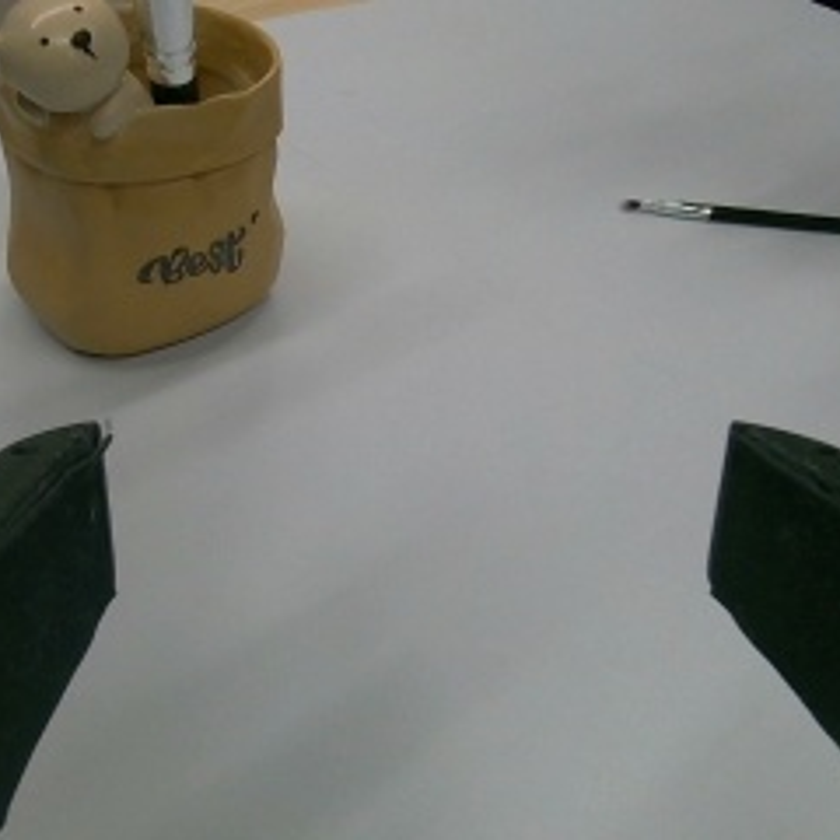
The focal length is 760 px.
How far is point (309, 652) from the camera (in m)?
0.176
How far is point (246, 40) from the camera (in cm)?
22.0
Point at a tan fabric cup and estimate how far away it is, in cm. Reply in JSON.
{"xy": [145, 225], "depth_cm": 20.1}
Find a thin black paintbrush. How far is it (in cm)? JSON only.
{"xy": [691, 211], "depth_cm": 31.8}
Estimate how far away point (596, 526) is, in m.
0.207
